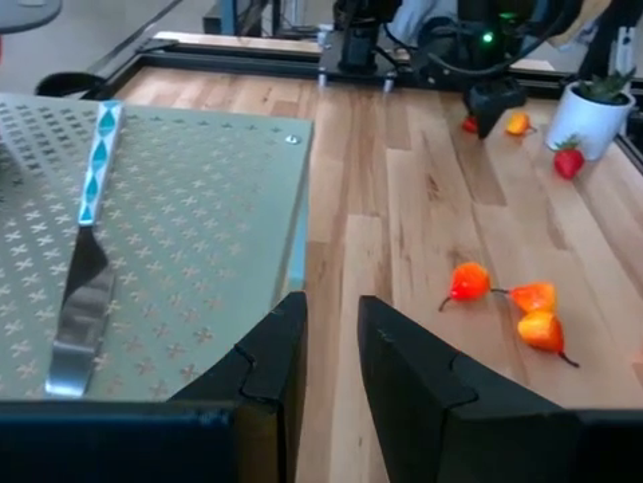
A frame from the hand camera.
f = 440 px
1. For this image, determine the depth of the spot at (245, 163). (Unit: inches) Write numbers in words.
Ten inches
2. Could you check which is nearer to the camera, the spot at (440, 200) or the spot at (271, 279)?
The spot at (271, 279)
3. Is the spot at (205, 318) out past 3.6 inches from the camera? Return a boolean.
True
